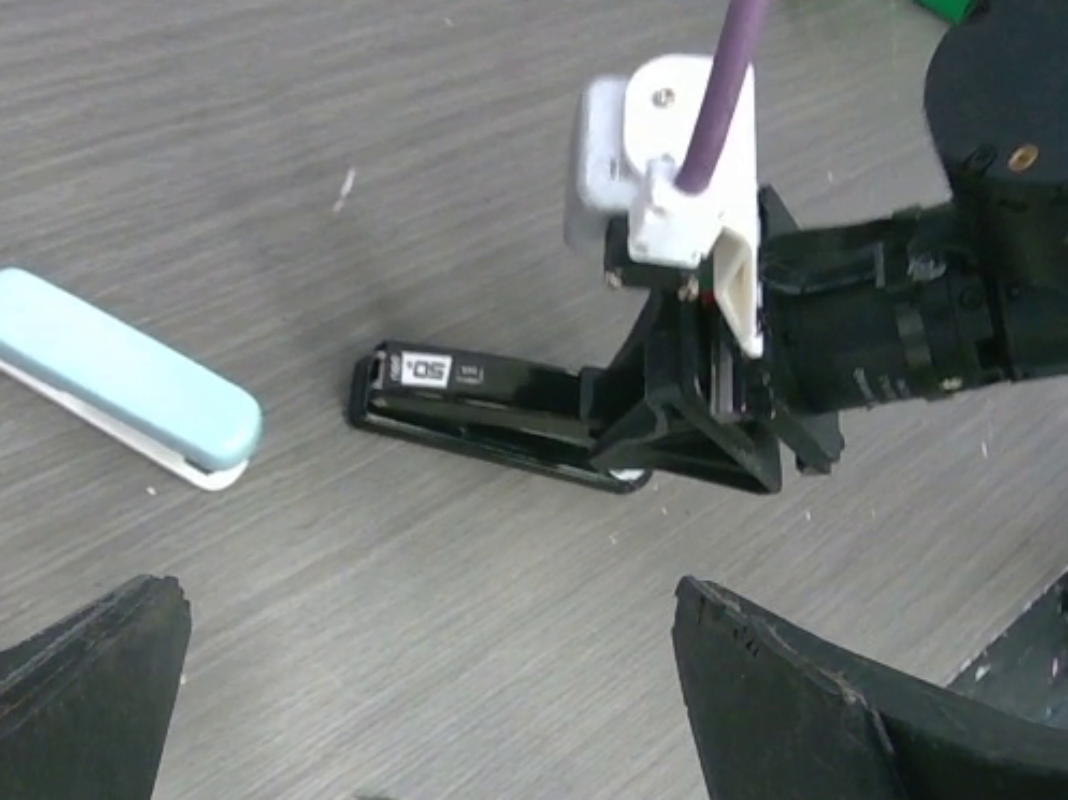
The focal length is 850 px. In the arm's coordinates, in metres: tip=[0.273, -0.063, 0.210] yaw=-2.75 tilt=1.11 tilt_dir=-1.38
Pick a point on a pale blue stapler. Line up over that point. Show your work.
Pale blue stapler: pixel (121, 379)
Where the gripper would land: (245, 630)
Error right in the picture ≈ -0.052 m
Error up in the picture ≈ 0.079 m
Picture right, in the arm's axes = (cos(yaw), sin(yaw)) = (cos(-2.75), sin(-2.75)) = (-0.924, -0.382)
Picture up, in the arm's axes = (-sin(yaw), cos(yaw)) = (0.382, -0.924)
Move = error right × picture right + error up × picture up = -0.052 × (-0.924, -0.382) + 0.079 × (0.382, -0.924) = (0.078, -0.053) m
New position = tip + move = (0.273, -0.063) + (0.078, -0.053) = (0.351, -0.116) m
Distance to move = √(0.078² + (-0.053)²) = 0.094 m
Lined up before the move (within 0.02 m)? 0.094 ≥ 0.02, so no
